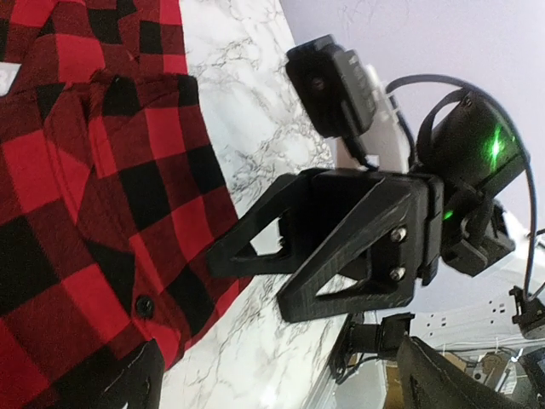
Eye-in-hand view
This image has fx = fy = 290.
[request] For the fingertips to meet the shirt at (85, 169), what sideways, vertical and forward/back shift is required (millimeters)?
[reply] 109 millimetres to the left / 51 millimetres up / 69 millimetres forward
